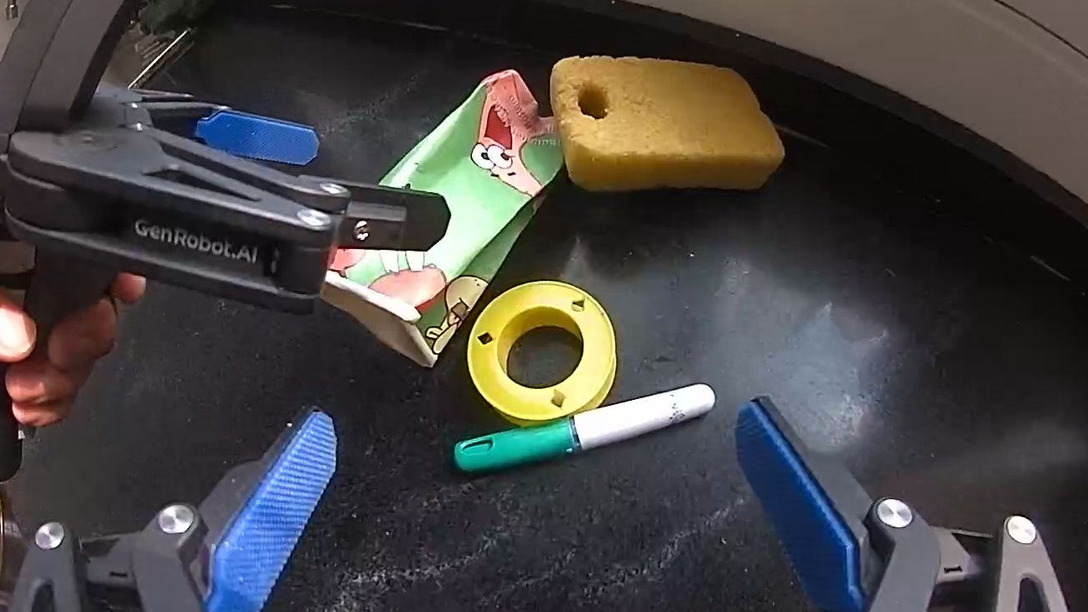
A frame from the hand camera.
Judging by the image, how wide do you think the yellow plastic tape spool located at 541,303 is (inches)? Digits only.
2.2
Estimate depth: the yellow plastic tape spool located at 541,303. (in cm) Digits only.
20.4
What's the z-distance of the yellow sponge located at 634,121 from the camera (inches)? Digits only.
8.0
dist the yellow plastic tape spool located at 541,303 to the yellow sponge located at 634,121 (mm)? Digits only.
84
